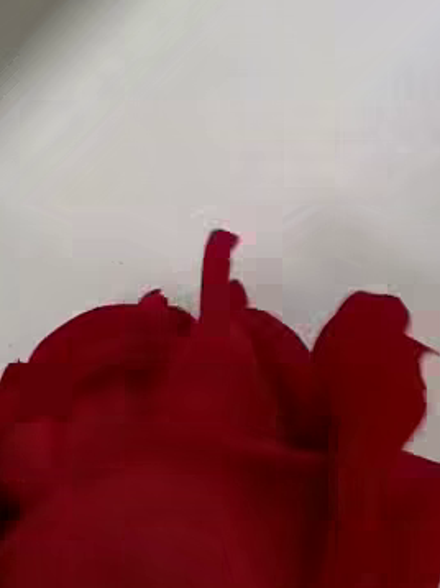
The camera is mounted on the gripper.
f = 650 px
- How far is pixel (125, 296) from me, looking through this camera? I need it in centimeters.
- Depth: 13.8 centimeters.
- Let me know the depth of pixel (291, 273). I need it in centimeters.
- Estimated at 14.0 centimeters.
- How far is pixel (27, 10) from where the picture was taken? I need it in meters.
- 0.147 meters from the camera.
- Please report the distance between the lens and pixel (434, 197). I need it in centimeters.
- I'd say 14.4 centimeters.
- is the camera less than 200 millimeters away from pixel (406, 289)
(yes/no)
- yes
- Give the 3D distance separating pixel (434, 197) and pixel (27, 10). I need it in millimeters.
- Just about 101 millimeters.
